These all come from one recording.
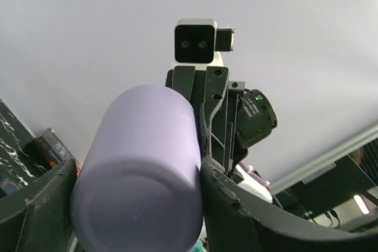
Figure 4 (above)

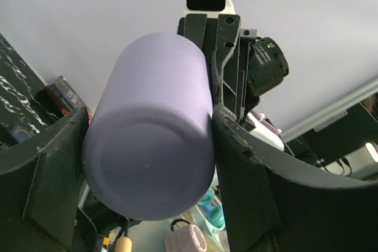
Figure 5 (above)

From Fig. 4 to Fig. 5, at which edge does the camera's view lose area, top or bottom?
top
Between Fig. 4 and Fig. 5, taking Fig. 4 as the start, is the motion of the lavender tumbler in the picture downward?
no
